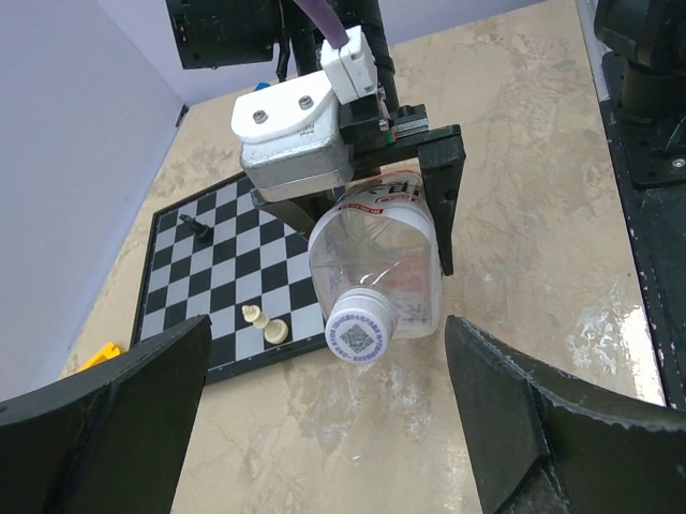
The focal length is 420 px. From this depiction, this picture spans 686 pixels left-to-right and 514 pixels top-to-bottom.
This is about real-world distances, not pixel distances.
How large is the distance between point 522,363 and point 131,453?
9.3 centimetres

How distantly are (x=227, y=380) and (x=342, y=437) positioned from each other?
155mm

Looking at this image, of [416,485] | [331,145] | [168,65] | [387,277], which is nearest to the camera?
[331,145]

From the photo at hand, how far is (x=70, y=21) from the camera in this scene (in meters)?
0.67

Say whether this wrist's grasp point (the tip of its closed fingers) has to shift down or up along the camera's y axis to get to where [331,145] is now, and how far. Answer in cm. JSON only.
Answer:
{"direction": "up", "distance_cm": 6.7}

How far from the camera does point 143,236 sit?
2.230 feet

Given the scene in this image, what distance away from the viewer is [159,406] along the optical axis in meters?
0.11

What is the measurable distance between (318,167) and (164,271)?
48.3 cm

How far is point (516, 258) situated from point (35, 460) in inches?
15.86

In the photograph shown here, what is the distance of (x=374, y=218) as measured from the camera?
22.5 cm

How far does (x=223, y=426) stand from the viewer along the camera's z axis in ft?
1.43

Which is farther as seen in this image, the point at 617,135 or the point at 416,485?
the point at 617,135

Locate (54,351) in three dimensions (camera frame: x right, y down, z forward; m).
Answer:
(-0.434, 0.134, 0.606)

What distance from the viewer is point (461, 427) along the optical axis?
347 mm

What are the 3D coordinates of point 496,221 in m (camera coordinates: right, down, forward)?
(0.154, -0.041, 0.436)

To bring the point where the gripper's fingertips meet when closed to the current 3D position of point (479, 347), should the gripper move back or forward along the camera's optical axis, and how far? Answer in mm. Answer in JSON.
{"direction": "back", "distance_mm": 35}

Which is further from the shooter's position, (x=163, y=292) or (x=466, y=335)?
(x=163, y=292)

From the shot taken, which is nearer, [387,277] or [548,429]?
[548,429]

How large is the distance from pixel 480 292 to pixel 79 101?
0.69m

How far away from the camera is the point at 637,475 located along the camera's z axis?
5.3cm

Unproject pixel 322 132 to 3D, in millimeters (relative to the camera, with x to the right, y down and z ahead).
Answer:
(-10, -48, 155)

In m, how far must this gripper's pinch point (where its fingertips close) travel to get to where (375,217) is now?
0.09

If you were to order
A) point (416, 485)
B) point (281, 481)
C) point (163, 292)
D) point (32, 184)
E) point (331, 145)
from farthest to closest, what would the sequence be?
point (32, 184)
point (163, 292)
point (281, 481)
point (416, 485)
point (331, 145)

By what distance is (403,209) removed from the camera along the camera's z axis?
0.23m

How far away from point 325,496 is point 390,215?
10.65 inches

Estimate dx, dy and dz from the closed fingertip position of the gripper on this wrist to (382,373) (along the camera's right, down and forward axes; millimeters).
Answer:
(39, 83, 251)

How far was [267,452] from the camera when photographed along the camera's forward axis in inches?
15.81
